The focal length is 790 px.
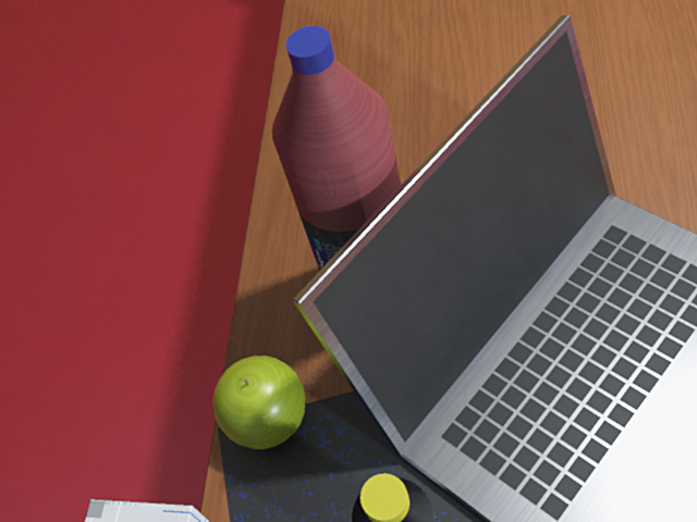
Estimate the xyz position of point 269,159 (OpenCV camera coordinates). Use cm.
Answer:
(-8.9, -11.5, 89.5)

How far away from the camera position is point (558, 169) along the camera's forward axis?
70.0 centimetres

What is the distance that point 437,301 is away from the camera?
2.101 ft

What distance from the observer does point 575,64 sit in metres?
0.67

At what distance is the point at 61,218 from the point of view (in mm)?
1998

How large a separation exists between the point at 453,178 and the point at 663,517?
0.30 metres

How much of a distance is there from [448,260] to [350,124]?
14.7cm

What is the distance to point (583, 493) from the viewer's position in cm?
62.9

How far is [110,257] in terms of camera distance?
190.0 cm

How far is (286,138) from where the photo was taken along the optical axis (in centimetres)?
56.8

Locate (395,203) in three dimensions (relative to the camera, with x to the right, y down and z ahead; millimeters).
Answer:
(34, -41, 577)

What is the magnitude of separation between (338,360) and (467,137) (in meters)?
0.20

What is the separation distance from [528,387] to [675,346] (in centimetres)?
12.7

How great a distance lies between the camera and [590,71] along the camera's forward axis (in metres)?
0.89

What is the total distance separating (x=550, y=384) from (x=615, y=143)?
0.29 m

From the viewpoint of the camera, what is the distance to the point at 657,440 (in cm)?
64.3

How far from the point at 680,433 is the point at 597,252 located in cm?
17.9

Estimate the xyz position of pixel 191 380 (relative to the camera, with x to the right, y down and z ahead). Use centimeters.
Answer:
(-33.5, 25.4, 167.6)
